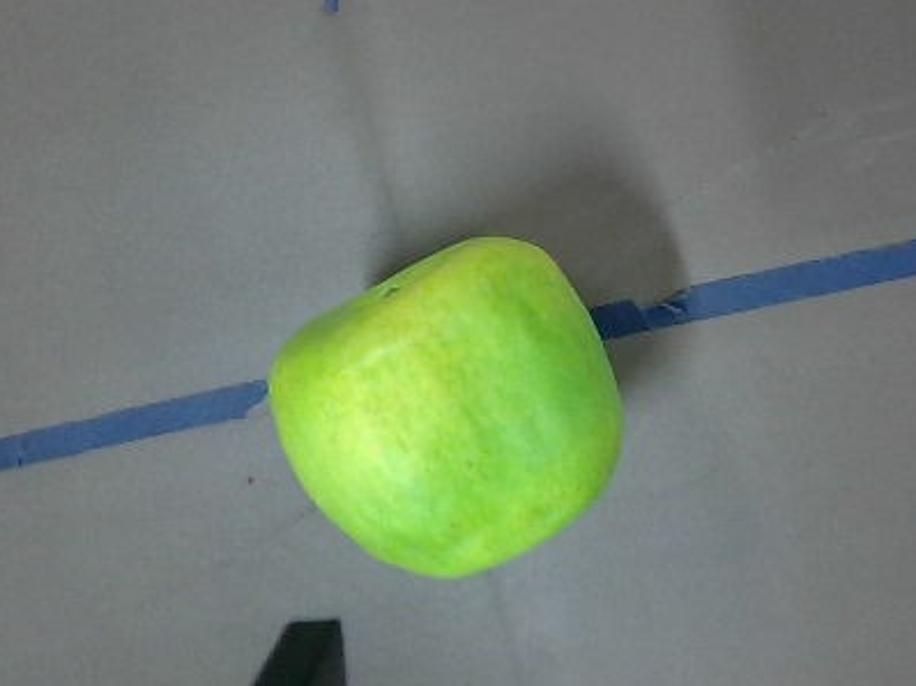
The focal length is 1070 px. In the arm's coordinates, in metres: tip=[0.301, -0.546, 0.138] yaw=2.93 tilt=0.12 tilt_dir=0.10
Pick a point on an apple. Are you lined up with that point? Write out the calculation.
Apple: at (445, 406)
Spot straight below the gripper: (685, 385)
Offset right in the image ≈ -0.050 m
Offset up in the image ≈ 0.014 m
Image right, in the arm's axes = (cos(yaw), sin(yaw)) = (cos(2.93), sin(2.93)) = (-0.978, 0.210)
Image up, in the arm's axes = (-sin(yaw), cos(yaw)) = (-0.210, -0.978)
Move = offset right × image right + offset up × image up = -0.050 × (-0.978, 0.210) + 0.014 × (-0.210, -0.978) = (0.046, -0.024) m
Goal = tip + move = (0.301, -0.546) + (0.046, -0.024) = (0.347, -0.570) m
Length of the move = √(0.046² + (-0.024)²) = 0.052 m
Lined up (within 0.02 m)? 0.052 ≥ 0.02, so no
